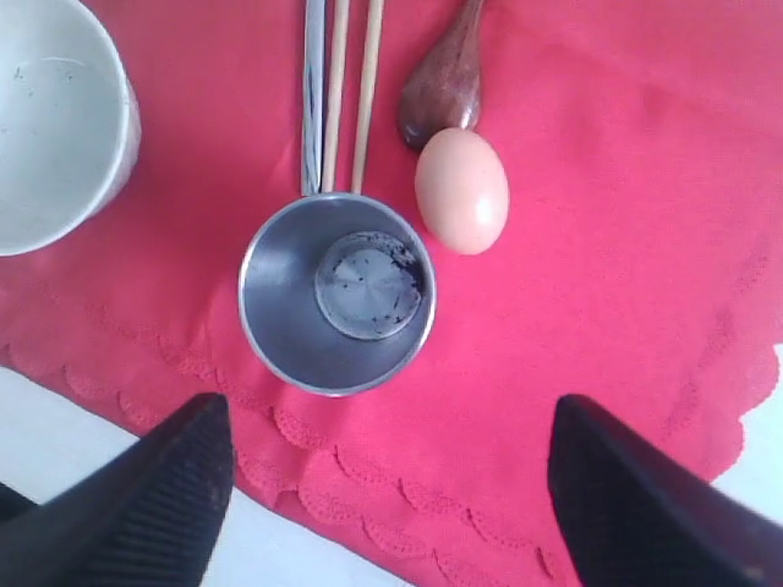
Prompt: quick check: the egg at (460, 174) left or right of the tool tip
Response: right

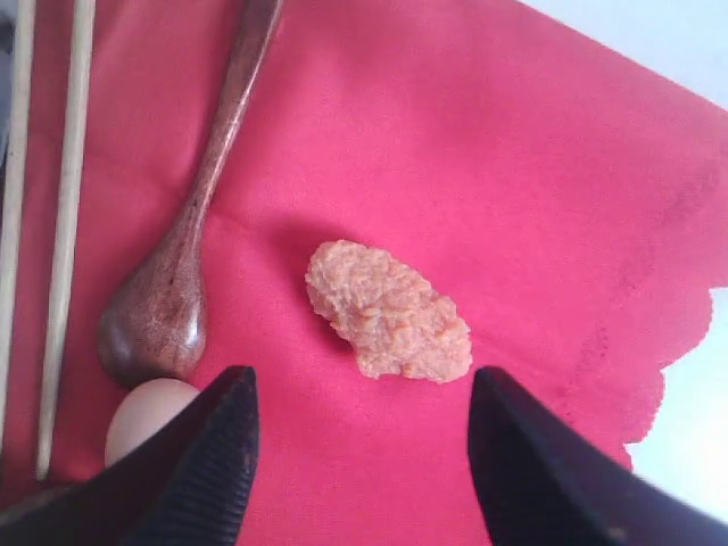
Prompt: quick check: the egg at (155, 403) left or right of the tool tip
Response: left

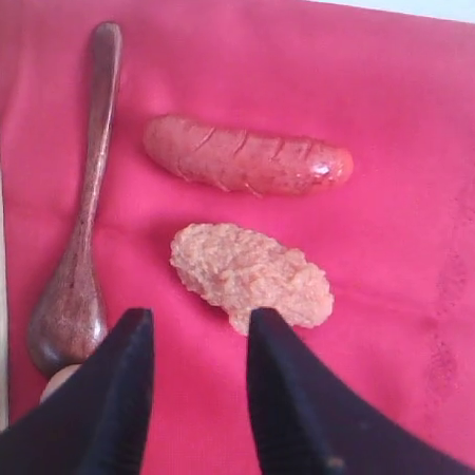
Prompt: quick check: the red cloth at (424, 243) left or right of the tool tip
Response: right

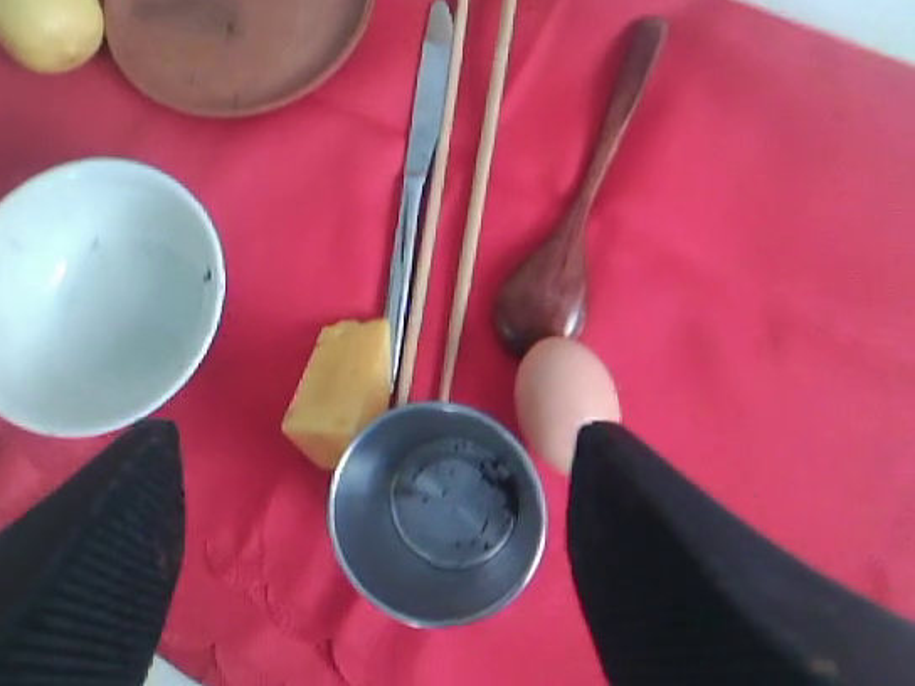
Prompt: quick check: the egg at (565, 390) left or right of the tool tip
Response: right

